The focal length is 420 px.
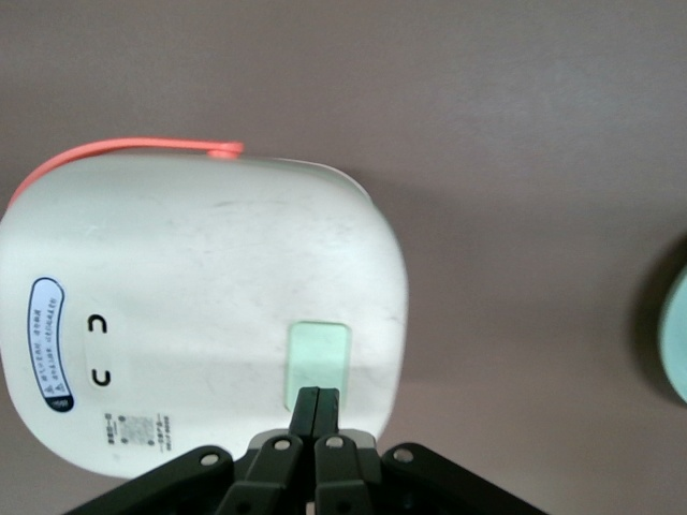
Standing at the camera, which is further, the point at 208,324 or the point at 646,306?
the point at 646,306

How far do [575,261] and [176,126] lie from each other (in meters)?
0.35

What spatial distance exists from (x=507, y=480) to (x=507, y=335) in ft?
0.53

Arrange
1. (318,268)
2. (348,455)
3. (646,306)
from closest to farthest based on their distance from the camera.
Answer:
(348,455), (318,268), (646,306)

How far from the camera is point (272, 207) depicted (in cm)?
16.6

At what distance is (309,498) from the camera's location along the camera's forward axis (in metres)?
0.12

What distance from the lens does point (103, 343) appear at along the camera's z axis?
17.3cm

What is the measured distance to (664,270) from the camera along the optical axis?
354 millimetres

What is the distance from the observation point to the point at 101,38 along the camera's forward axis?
0.31m

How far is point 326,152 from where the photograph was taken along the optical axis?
1.091 feet

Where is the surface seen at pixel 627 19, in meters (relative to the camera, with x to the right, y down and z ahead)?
(0.208, -0.178, 0.306)

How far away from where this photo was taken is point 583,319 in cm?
36.8

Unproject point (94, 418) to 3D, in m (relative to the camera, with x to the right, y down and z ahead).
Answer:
(-0.114, 0.072, 0.184)

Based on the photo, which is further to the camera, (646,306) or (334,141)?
(646,306)

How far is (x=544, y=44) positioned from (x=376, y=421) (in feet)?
0.98

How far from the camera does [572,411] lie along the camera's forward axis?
0.39m

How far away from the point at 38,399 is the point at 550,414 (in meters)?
0.40

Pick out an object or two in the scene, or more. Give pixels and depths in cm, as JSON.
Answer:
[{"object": "pale green button", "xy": [319, 359], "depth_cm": 17.8}, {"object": "oval white panel", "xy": [48, 343], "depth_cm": 17.3}]
